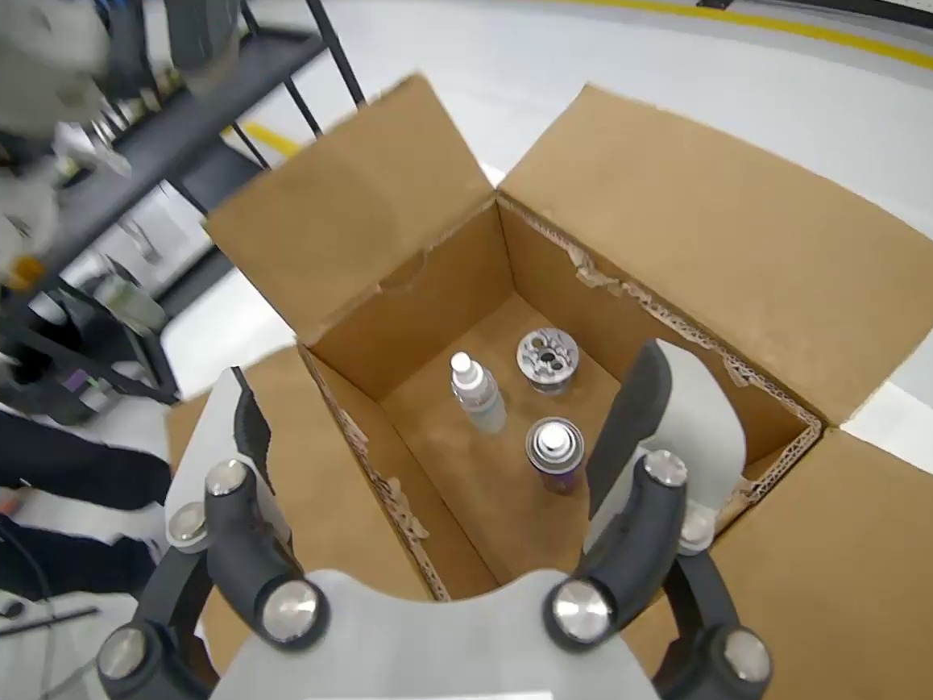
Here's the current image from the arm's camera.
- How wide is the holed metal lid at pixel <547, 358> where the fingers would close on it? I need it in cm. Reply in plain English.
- In reality, the holed metal lid at pixel <547, 358> is 6.2 centimeters wide.
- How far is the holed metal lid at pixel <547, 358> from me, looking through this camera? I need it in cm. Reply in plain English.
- The holed metal lid at pixel <547, 358> is at a depth of 38.5 centimeters.
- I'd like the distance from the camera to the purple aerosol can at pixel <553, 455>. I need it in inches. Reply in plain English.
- The camera sees the purple aerosol can at pixel <553, 455> at a depth of 11.3 inches.
